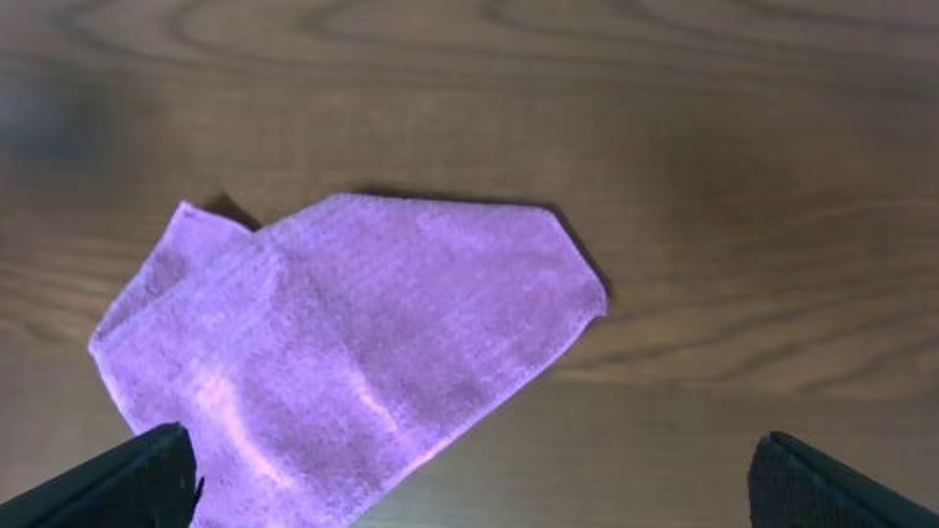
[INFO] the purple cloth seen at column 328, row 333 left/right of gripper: left
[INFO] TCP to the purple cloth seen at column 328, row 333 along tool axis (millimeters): 215
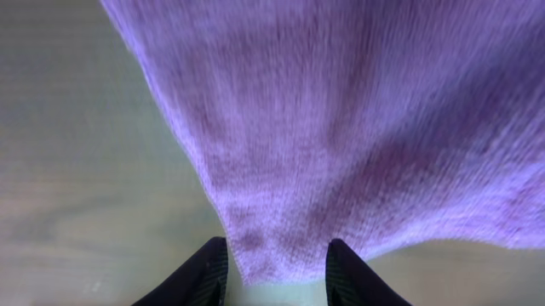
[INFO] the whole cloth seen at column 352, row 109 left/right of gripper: right
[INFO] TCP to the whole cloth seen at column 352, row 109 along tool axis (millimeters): 20
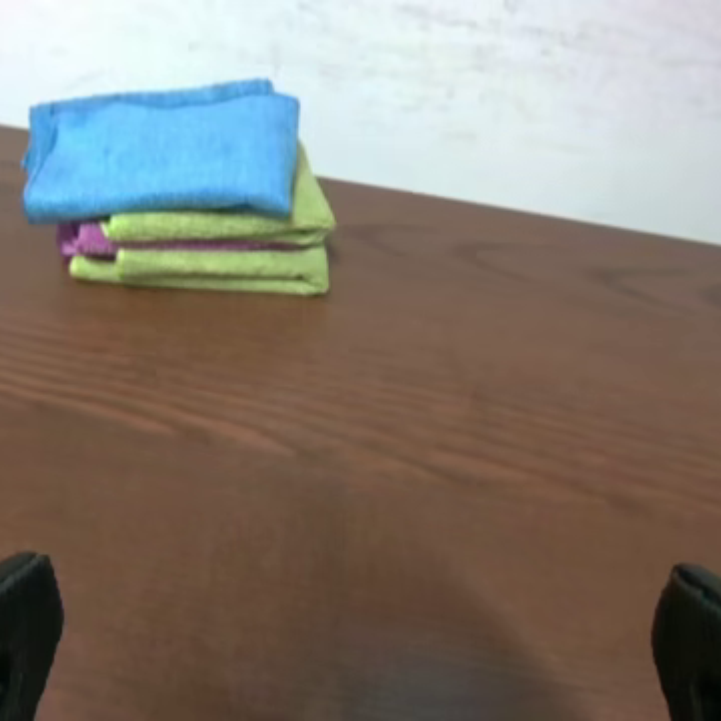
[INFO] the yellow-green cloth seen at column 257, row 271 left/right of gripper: left
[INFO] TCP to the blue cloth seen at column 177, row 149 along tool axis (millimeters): 355
